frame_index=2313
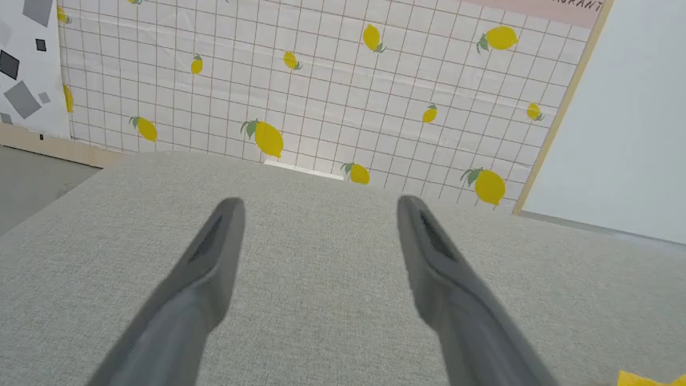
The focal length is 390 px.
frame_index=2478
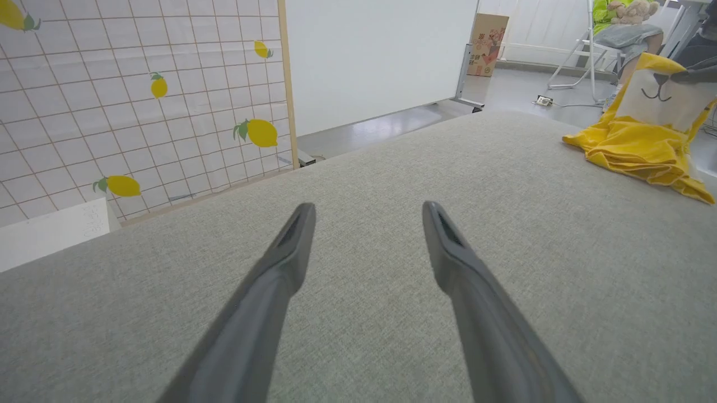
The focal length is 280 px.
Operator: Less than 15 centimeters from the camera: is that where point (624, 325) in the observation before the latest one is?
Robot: No.
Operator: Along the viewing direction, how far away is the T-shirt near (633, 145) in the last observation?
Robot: Approximately 34.6 centimeters.
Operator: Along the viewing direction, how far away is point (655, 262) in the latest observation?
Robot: It's about 19.9 centimeters away.
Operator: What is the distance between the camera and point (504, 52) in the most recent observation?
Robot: That's 282.6 centimeters.
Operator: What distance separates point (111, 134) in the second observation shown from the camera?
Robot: Roughly 54.3 centimeters.
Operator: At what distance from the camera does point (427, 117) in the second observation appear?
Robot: Estimated at 147.3 centimeters.
